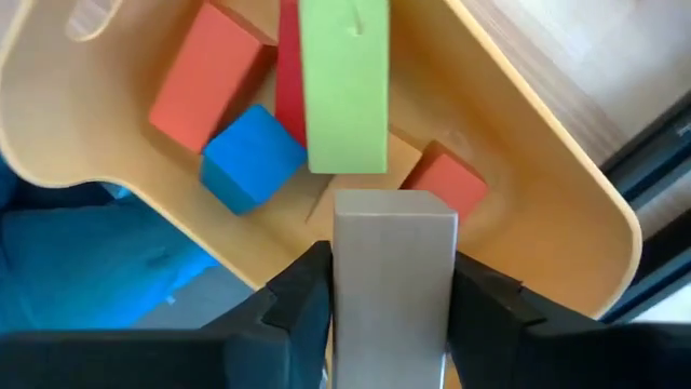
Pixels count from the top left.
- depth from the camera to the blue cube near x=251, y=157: 13.7 centimeters.
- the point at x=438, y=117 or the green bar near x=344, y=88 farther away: The point at x=438, y=117.
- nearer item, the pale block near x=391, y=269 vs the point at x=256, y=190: The pale block near x=391, y=269.
